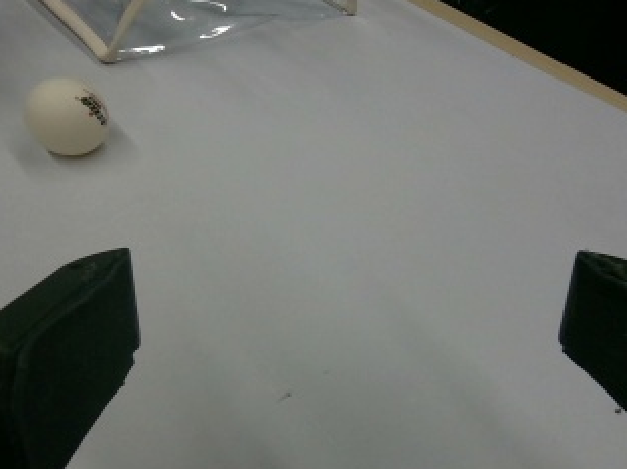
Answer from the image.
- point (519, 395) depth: 181 millimetres
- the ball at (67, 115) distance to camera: 215 millimetres
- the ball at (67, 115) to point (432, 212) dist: 197 millimetres
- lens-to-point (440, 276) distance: 217 millimetres
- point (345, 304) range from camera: 198 millimetres
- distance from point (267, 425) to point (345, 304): 63 millimetres
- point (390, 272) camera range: 214 millimetres
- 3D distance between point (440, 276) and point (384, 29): 290 millimetres
